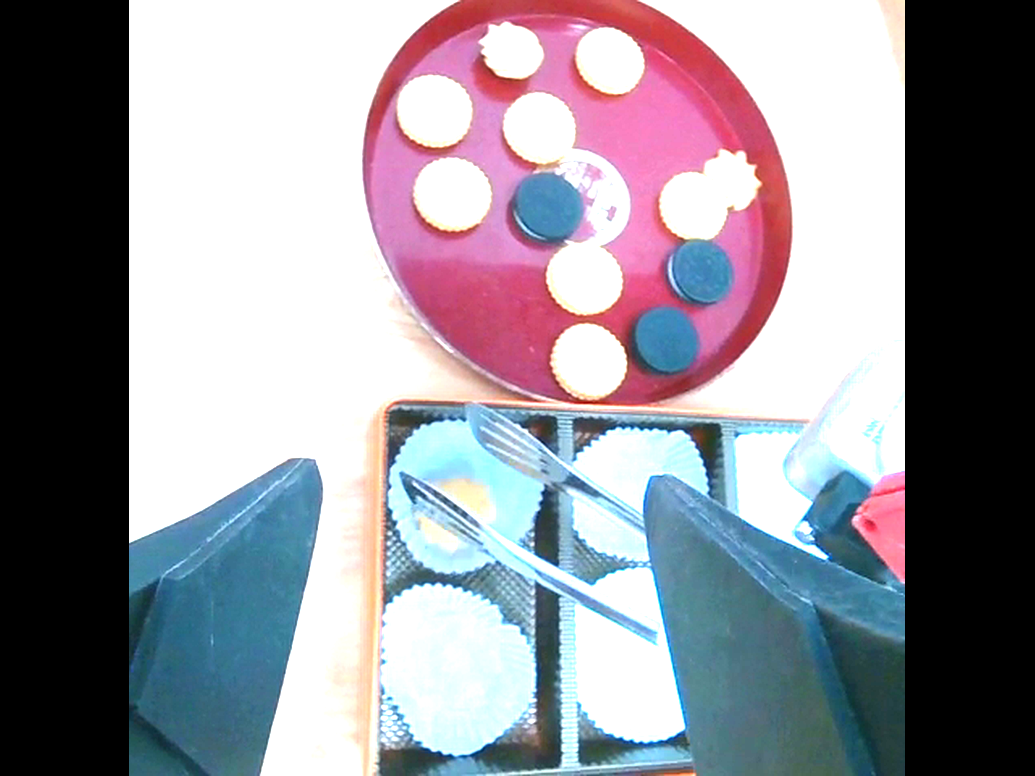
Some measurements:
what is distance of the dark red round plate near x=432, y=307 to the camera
Approx. 43.5 cm.
